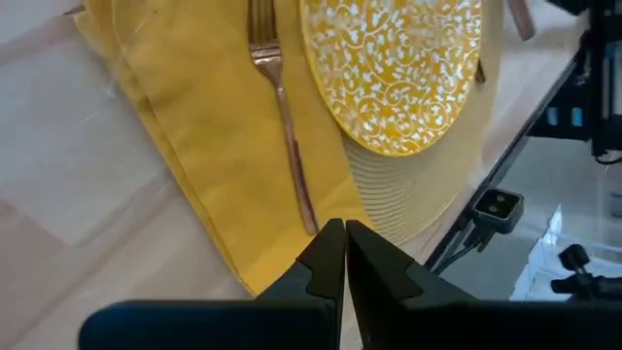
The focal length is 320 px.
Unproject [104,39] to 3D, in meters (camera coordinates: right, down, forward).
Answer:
(-0.104, -0.069, 0.156)

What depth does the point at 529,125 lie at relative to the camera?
482mm

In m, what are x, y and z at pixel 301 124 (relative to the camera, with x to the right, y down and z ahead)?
(-0.009, -0.039, 0.233)

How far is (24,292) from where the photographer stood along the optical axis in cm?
16.5

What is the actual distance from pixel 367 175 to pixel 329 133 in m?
0.07

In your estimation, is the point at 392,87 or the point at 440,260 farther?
the point at 440,260

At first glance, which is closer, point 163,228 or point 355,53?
point 163,228

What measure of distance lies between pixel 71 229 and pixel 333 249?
0.541 feet

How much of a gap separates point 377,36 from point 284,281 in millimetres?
251

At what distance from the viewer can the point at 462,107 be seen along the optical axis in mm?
327

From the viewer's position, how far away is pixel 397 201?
1.072 ft

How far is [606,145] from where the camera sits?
2.187ft

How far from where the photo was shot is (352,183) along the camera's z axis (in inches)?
10.78

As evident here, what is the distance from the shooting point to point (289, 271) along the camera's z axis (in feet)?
0.22

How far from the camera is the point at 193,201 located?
0.20m

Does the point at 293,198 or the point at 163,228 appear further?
the point at 293,198

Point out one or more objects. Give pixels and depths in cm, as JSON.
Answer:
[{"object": "fork", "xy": [282, 107], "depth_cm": 22.1}]
